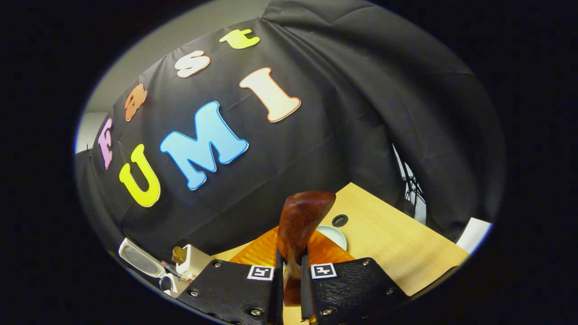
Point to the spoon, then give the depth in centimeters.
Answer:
(300, 225), 7.7 centimeters

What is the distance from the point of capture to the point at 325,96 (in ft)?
1.925

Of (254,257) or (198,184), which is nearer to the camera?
(254,257)

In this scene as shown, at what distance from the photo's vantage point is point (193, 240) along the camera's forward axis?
57.4cm

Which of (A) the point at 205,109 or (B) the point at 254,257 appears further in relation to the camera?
(A) the point at 205,109

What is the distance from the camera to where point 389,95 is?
408 millimetres

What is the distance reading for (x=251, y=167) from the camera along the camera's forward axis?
0.595 m

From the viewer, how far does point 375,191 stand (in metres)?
0.661

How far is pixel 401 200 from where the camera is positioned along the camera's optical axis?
72.0 cm

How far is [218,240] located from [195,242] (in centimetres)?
16.0

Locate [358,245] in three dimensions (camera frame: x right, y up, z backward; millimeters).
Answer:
(181, -240, -300)

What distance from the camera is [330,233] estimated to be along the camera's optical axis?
383 mm

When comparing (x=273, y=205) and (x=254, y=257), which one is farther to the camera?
(x=273, y=205)

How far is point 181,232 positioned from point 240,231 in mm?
367

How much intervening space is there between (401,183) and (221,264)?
91.7cm

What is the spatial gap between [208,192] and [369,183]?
76.7 cm

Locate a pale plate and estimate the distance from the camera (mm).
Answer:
(334, 235), 368 mm

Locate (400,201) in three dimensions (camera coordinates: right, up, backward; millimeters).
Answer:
(707, -259, -717)

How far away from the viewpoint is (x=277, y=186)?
0.623 metres
